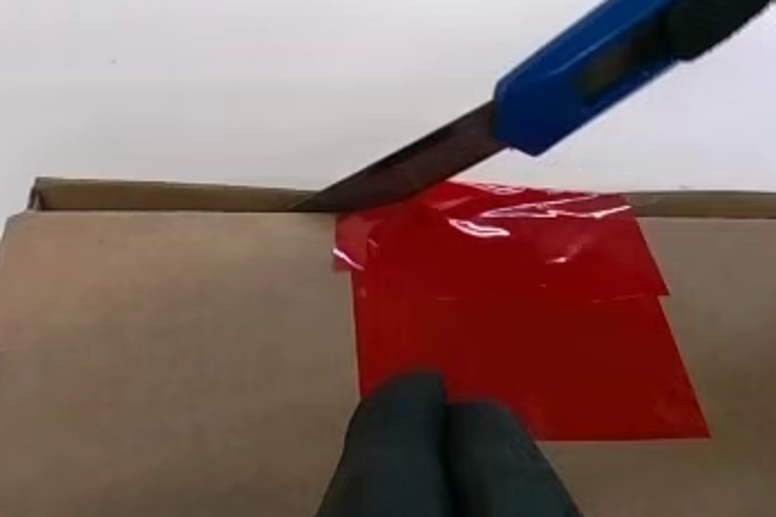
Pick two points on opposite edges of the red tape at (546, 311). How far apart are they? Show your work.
Actual size ≈ 4.9 cm
Opposite edges: (354, 311), (665, 311)
Size in the image = 665 - 354 = 311 px
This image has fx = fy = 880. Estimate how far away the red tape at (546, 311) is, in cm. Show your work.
Distance = focal length × actual size / size in the image = 880 × 4.9 / 311 = 13.9 cm
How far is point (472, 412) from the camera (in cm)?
9.6
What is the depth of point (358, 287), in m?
0.138
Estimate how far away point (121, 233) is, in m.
0.143
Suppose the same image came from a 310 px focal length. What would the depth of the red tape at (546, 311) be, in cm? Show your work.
Distance = focal length × actual size / size in the image = 310 × 4.9 / 311 = 4.9 cm
